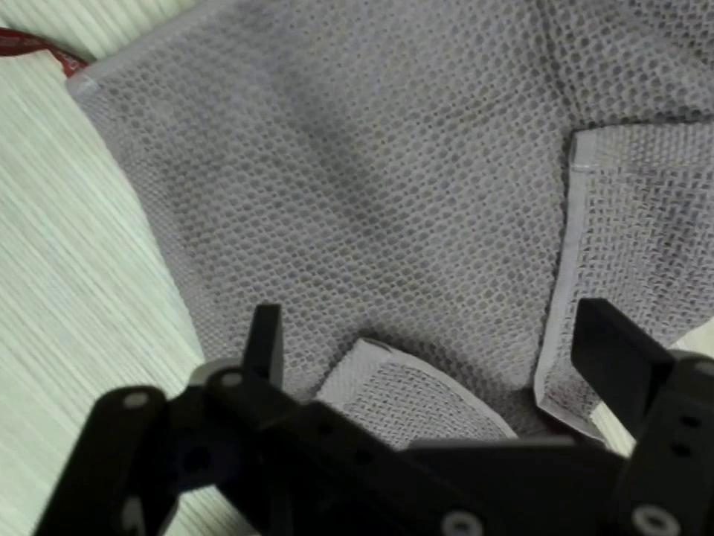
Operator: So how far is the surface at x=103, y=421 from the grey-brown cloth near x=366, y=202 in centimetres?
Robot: 17.8
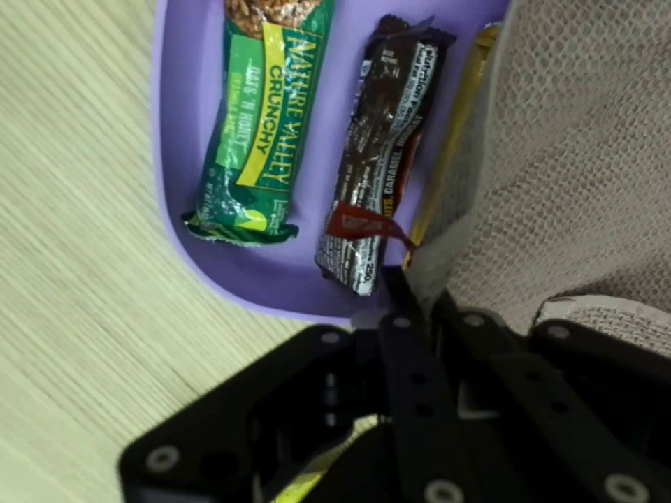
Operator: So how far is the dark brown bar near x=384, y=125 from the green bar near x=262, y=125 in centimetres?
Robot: 5.1
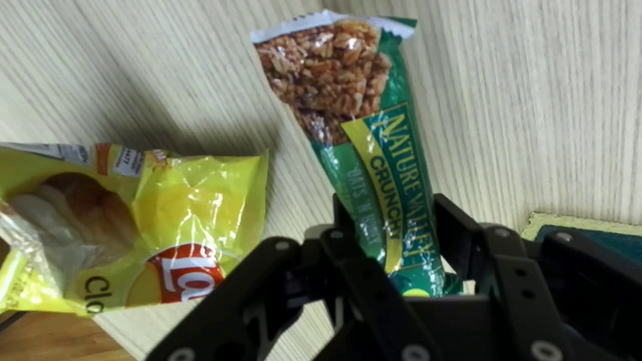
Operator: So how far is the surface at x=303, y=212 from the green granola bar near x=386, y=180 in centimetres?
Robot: 10.2
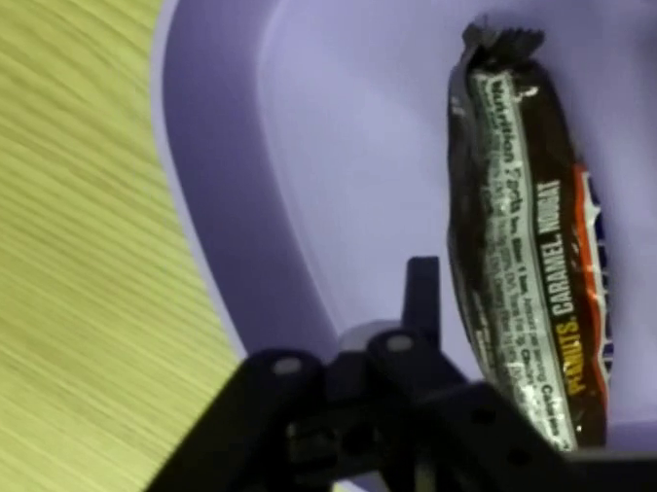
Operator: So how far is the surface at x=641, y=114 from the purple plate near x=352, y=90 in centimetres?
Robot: 7.8
